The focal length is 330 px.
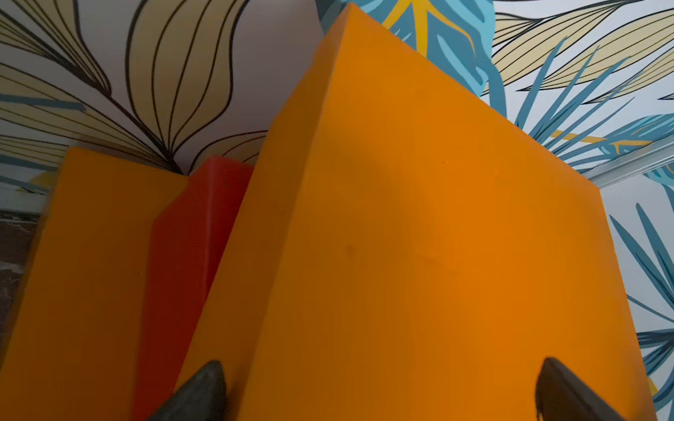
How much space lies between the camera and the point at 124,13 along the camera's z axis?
0.236 m

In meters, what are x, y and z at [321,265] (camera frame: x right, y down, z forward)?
(-0.005, 0.018, 0.122)

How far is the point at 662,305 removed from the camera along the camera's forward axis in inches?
18.89

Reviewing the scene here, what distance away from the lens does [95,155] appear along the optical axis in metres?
0.324

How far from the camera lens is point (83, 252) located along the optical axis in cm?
29.5

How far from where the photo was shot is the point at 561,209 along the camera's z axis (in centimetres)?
21.7

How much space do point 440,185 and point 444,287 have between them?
0.047 metres

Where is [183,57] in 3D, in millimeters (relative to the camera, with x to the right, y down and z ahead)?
(-118, -113, 273)

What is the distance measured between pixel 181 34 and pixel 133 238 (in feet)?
0.558

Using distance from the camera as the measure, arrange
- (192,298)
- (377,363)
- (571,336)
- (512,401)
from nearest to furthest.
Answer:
1. (377,363)
2. (512,401)
3. (571,336)
4. (192,298)

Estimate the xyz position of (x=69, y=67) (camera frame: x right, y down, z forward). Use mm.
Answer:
(-195, -101, 270)

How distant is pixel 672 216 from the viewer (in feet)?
1.583

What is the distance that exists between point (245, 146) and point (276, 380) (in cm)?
31.2

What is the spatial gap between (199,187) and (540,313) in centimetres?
24.0

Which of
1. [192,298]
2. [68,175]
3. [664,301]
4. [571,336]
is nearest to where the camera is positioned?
[571,336]

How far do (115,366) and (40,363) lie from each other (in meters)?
0.043

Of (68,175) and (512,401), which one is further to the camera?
(68,175)

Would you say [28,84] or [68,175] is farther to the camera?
[68,175]

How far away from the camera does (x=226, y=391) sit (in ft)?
0.340

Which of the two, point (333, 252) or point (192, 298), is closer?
point (333, 252)

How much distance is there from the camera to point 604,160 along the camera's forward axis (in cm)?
53.1

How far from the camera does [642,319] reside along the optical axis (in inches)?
19.57

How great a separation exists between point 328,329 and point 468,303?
7.4 cm
